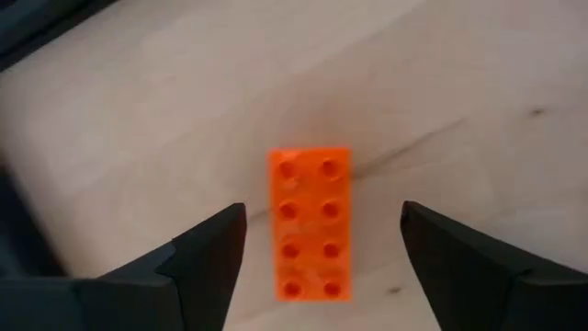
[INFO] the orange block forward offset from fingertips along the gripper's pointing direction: 0.3 in
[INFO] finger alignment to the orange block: Left by 0.2 in and down by 0.3 in
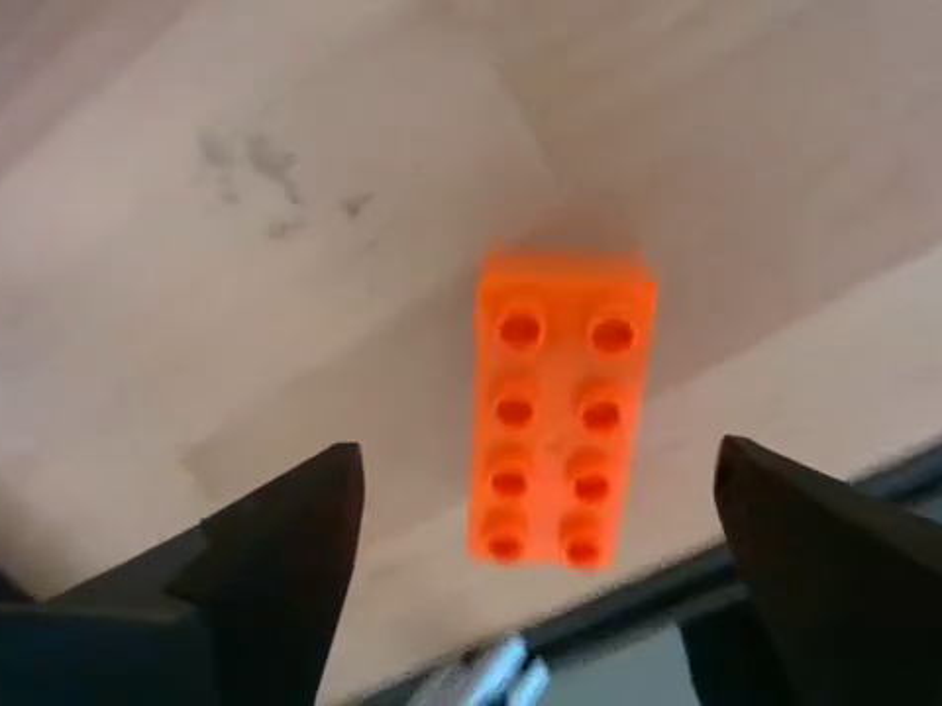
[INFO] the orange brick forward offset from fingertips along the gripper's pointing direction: 1.2 in
